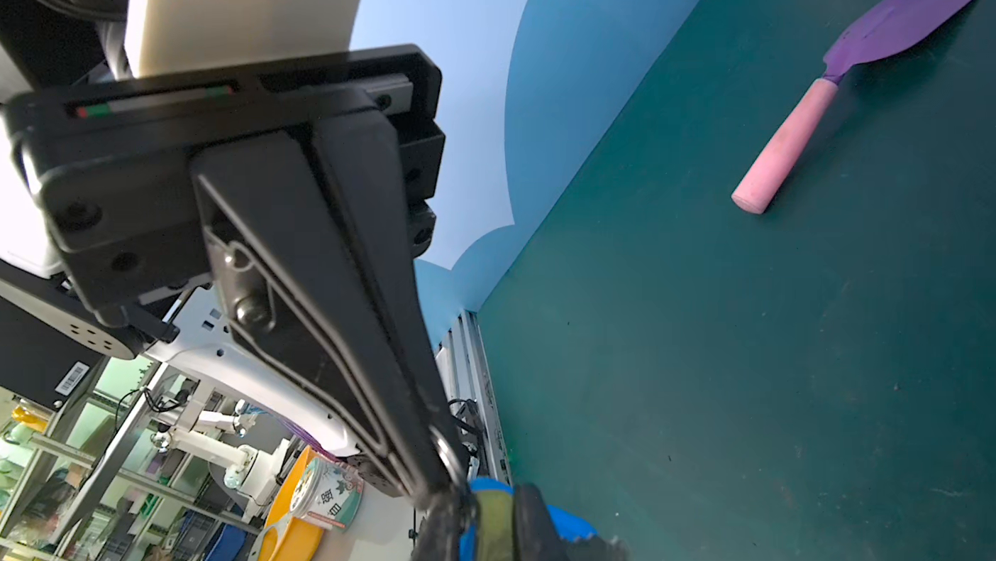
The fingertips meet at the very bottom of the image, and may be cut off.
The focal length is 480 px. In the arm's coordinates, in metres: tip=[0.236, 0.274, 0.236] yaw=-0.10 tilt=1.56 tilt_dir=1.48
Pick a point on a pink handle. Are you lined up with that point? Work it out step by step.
Pink handle: pixel (757, 187)
Where the gripper would land if lowered vertically: (475, 508)
Offset right in the image ~ 0.098 m
Offset up in the image ~ 0.276 m
Image right, in the arm's axes = (cos(yaw), sin(yaw)) = (cos(-0.10), sin(-0.10)) = (0.995, -0.100)
Image up, in the arm's axes = (-sin(yaw), cos(yaw)) = (0.100, 0.995)
Move = offset right * image right + offset up * image up = 0.098 * (0.995, -0.100) + 0.276 * (0.100, 0.995) = (0.125, 0.265) m
New position = tip + move = (0.236, 0.274) + (0.125, 0.265) = (0.361, 0.539) m
Length of the move = sqrt(0.125**2 + 0.265**2) = 0.293 m
Lined up (within 0.02 m)? 0.293 >= 0.02, so no
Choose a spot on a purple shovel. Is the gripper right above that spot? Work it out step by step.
Purple shovel: pixel (923, 3)
Where the gripper would land if lowered vertically: (475, 508)
Offset right in the image ~ 0.253 m
Offset up in the image ~ 0.303 m
Image right, in the arm's axes = (cos(yaw), sin(yaw)) = (cos(-0.10), sin(-0.10)) = (0.995, -0.100)
Image up, in the arm's axes = (-sin(yaw), cos(yaw)) = (0.100, 0.995)
Move = offset right * image right + offset up * image up = 0.253 * (0.995, -0.100) + 0.303 * (0.100, 0.995) = (0.282, 0.276) m
New position = tip + move = (0.236, 0.274) + (0.282, 0.276) = (0.518, 0.550) m
Length of the move = sqrt(0.282**2 + 0.276**2) = 0.395 m
Lined up (within 0.02 m)? 0.395 >= 0.02, so no
